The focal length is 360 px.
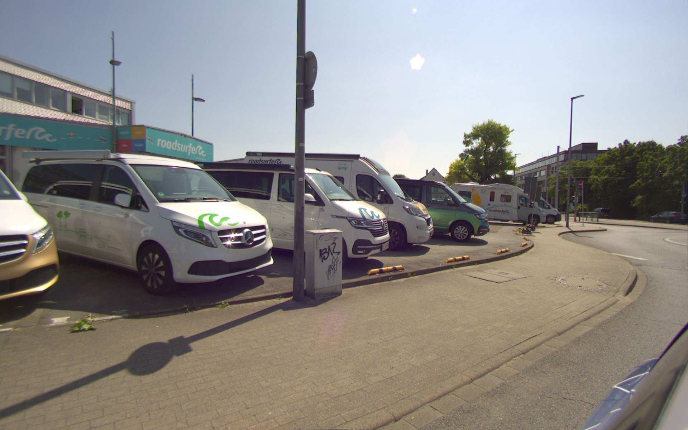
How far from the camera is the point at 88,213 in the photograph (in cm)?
551

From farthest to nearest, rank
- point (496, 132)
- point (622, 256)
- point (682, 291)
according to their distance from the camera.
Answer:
point (496, 132), point (622, 256), point (682, 291)

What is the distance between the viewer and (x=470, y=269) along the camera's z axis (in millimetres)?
7944

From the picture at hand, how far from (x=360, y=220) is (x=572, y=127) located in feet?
84.6

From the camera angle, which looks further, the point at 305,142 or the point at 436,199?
the point at 436,199

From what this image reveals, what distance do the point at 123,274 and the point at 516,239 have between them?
42.4 feet

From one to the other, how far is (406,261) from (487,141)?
5099cm

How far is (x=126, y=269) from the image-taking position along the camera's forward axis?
5.32 meters

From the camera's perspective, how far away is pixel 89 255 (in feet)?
18.5

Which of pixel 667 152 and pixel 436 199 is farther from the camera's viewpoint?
pixel 667 152

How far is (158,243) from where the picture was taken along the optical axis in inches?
190

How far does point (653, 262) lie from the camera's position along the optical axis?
1050cm

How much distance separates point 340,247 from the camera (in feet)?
18.5

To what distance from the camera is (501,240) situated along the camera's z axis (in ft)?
41.7

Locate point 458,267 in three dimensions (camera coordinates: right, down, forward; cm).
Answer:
(275, 125, 819)

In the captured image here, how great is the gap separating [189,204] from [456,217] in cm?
917

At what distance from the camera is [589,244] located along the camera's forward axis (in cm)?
1402

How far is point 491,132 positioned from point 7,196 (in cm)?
5454

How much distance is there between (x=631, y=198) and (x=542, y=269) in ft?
236

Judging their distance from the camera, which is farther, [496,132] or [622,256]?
[496,132]

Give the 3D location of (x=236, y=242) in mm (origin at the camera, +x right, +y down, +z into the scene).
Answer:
(-1493, 441, 5146)

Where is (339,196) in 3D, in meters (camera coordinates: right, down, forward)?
(0.00, -0.27, 7.16)

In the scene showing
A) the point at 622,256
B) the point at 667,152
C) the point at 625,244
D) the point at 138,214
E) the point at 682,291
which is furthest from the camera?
the point at 667,152
